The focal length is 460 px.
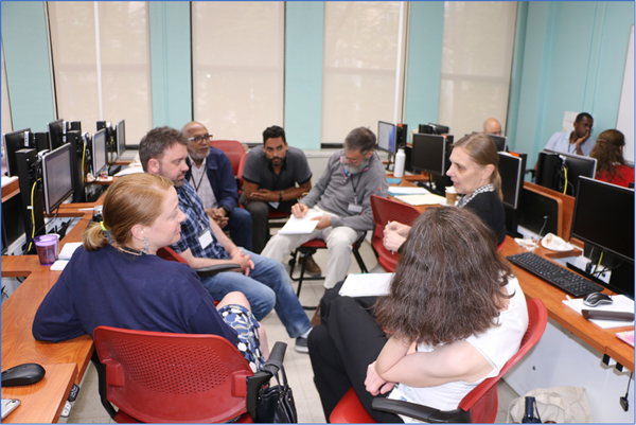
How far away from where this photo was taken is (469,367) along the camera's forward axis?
4.01 feet

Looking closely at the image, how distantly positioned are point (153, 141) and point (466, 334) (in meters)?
1.82

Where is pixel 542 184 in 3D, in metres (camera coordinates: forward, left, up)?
(3.41, -1.65, 0.20)

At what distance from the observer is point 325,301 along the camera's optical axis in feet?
7.07

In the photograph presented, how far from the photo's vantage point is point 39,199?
2438 millimetres

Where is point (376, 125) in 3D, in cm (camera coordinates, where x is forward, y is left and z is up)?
(653, -83, 123)

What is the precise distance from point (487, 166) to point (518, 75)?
518cm

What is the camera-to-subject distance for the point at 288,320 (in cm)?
260

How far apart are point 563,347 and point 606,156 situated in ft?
8.11

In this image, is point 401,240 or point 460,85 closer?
point 401,240

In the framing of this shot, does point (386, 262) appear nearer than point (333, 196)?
Yes

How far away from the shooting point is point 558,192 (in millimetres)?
3010

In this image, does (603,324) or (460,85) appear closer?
(603,324)

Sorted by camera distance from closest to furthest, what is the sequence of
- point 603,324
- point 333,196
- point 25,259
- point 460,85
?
1. point 603,324
2. point 25,259
3. point 333,196
4. point 460,85

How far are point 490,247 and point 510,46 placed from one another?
646 centimetres

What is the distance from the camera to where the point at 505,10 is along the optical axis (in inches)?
258

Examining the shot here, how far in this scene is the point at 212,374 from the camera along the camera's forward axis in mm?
1345

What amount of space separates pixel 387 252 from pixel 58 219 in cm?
233

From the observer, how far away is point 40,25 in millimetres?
5344

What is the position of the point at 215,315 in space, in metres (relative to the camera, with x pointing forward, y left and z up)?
(1.45, 0.32, -0.32)

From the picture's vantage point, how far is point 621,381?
1905mm

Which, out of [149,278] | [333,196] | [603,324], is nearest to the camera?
[149,278]

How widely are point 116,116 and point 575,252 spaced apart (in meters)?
5.36
